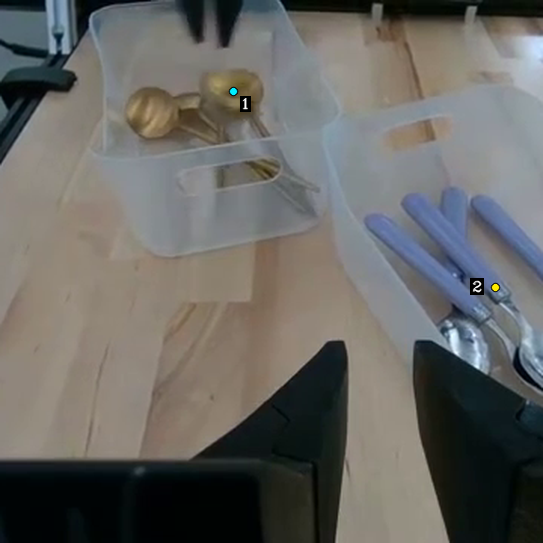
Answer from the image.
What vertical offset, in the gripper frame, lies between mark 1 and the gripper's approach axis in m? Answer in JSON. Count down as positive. {"down_m": -0.056}
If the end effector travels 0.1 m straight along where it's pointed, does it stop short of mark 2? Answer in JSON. {"value": true}
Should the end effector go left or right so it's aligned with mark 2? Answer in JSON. {"value": "right"}
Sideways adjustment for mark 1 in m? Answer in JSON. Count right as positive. {"right_m": -0.104}
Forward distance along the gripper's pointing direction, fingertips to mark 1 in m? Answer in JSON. {"value_m": 0.340}
